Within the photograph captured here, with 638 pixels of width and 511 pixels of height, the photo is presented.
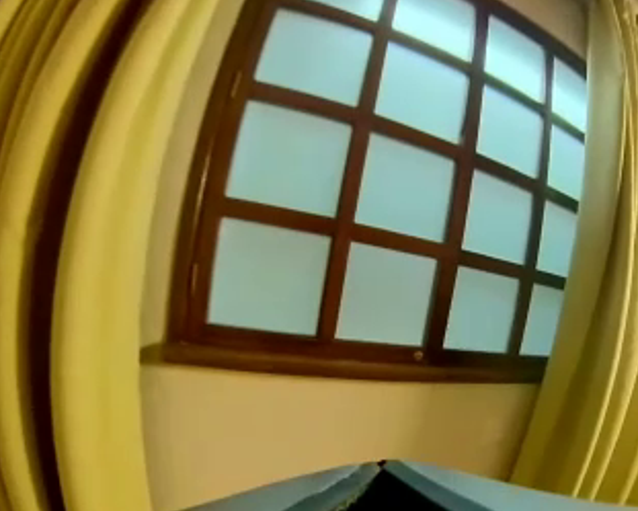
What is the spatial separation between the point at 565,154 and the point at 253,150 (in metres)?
0.921

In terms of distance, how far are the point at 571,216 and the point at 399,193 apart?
2.029ft

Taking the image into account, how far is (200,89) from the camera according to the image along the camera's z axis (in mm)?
626

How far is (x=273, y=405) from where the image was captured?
633mm

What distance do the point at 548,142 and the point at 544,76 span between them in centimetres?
23.6

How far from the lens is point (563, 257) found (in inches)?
31.02

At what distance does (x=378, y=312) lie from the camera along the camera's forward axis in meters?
0.692

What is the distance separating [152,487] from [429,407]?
71.1cm

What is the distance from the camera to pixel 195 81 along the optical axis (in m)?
0.624

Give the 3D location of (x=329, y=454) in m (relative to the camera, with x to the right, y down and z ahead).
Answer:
(0.009, 0.471, 0.648)

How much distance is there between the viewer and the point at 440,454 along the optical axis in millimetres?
694

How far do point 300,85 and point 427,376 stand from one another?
2.430 feet

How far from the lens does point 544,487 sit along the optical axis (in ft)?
1.927

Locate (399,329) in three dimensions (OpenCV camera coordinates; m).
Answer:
(0.187, 0.174, 0.700)

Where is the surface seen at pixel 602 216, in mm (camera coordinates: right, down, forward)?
(737, -136, 622)

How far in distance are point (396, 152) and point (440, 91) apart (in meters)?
0.221

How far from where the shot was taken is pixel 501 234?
748 millimetres

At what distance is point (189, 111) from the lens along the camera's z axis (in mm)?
622
